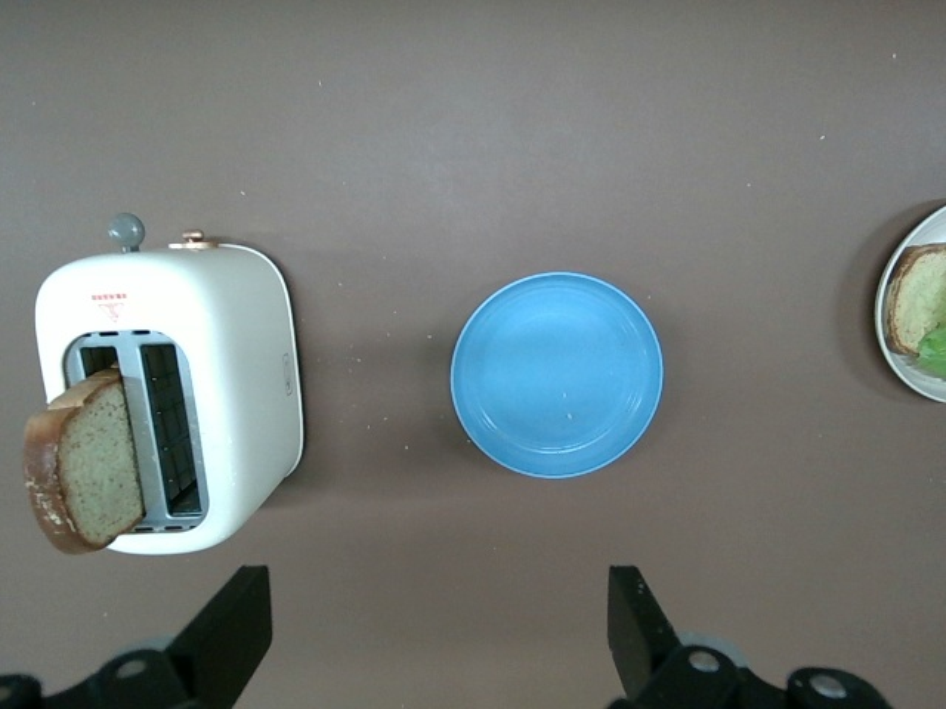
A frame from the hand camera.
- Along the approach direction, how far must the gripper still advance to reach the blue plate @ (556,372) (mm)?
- 390 millimeters
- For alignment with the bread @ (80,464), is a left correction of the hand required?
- yes
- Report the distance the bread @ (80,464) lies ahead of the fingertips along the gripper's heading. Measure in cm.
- 19.1 centimeters
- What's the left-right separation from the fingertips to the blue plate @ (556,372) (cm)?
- right 8.5 centimeters
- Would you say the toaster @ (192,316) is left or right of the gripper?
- left
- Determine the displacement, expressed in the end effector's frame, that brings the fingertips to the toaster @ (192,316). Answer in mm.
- left 184 millimeters, then up 72 millimeters, then forward 231 millimeters
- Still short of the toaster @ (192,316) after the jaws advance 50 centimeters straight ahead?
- no
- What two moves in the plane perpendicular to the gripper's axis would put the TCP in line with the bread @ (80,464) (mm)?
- left 240 millimeters, then down 20 millimeters
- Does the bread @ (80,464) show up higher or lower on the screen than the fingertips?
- higher
